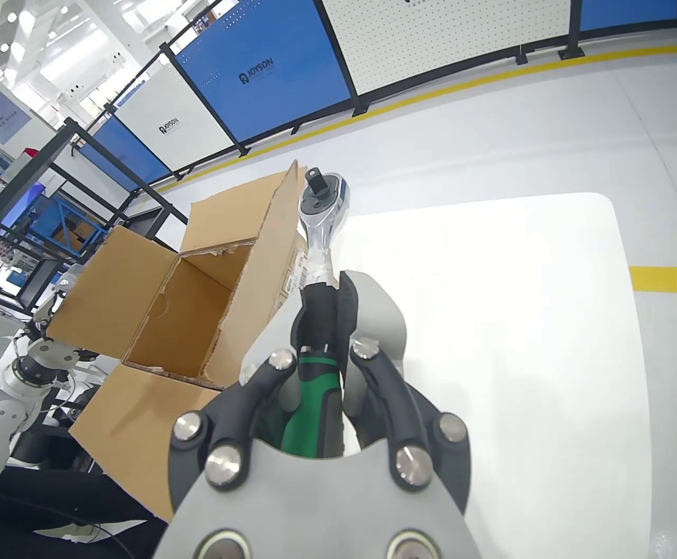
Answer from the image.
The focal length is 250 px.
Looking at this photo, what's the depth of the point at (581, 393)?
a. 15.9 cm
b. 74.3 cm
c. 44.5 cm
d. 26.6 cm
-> d
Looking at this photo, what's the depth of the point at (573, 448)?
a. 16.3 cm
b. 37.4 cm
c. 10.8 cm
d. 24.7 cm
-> d
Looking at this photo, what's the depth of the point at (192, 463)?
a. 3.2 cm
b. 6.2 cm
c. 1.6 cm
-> b
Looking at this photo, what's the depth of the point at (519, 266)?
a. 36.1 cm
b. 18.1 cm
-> a
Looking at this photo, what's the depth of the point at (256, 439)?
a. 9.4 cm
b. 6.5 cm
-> b
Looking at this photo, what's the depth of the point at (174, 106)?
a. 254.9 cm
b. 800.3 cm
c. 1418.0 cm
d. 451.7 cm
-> a
